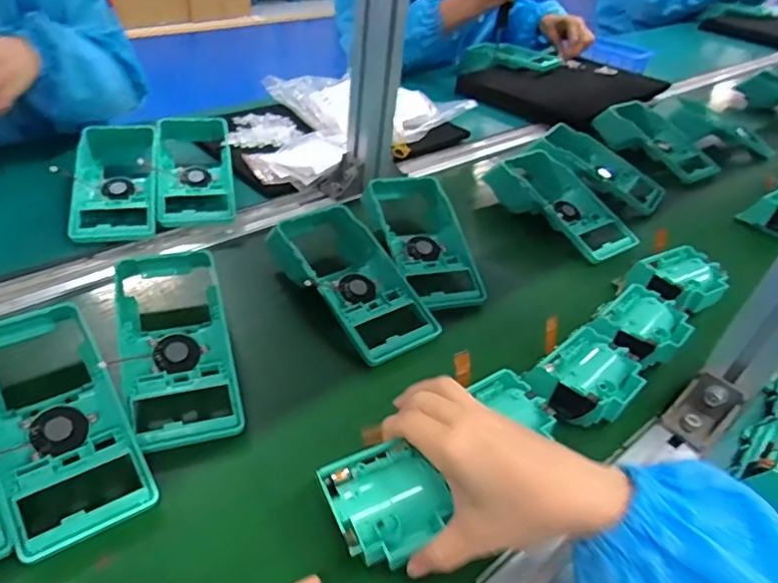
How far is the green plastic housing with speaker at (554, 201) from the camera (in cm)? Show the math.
Endpoints: (504, 159), (609, 258)
Real size ~ 17.3 cm
Size in pixels = sqrt((609 - 504)**2 + (258 - 159)**2) = 144 px
Focal length ~ 560 px
Distance from the camera = focal length * real size / size in pixels = 560 * 17.3 / 144 = 67.3 cm
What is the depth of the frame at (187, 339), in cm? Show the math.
Endpoints: (155, 255), (191, 445)
Real size ~ 15.6 cm
Size in pixels = sqrt((191 - 155)**2 + (445 - 255)**2) = 193 px
Distance from the camera = focal length * real size / size in pixels = 560 * 15.6 / 193 = 45.3 cm
